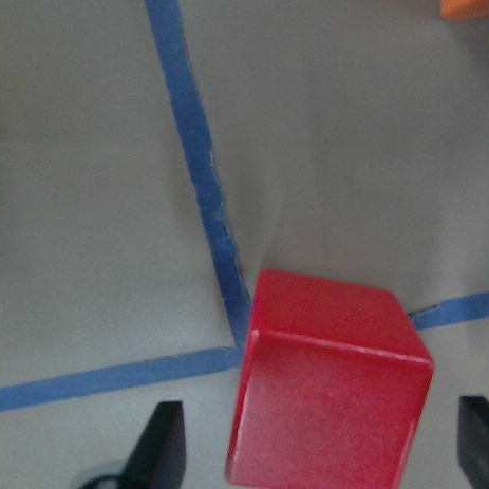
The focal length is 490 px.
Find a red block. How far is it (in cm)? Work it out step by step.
Location: (326, 389)
Opposite edges: (240, 375), (422, 407)
Span in the image = √((422 − 240)² + (407 − 375)²) = 185 px
Physical span ≈ 4.9 cm
Distance = focal length × physical span ÷ span in the image = 490 × 4.9 ÷ 185 = 13.0 cm
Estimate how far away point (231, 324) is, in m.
0.179
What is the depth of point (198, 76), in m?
0.156
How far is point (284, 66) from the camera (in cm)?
15.5
